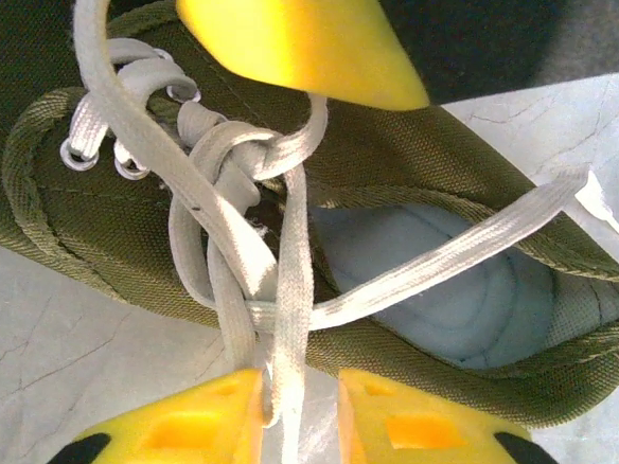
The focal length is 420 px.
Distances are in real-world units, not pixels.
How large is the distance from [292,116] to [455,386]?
84 mm

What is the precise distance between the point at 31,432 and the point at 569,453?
0.673 ft

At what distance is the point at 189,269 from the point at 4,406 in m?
0.092

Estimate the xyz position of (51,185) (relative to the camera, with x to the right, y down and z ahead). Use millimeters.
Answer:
(-58, -10, 91)

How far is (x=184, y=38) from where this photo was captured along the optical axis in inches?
4.17

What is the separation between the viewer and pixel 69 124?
93 millimetres

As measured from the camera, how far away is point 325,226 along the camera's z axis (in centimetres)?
14.7

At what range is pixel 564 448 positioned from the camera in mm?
175

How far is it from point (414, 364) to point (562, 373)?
4.3 cm

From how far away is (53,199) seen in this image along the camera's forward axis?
0.090 meters

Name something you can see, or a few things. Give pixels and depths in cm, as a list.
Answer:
- olive shoe (71, 212): 9.1 cm
- half knot (243, 154): 9.0 cm

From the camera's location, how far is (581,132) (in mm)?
188

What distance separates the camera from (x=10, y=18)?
3.93 inches

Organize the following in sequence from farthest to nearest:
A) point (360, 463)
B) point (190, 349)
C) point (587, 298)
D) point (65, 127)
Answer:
point (190, 349) > point (587, 298) > point (65, 127) > point (360, 463)

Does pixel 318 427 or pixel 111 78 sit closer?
pixel 111 78

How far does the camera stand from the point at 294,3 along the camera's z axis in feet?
0.161

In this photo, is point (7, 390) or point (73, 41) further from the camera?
point (7, 390)

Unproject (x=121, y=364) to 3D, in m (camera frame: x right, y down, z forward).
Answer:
(-0.063, 0.044, 0.136)
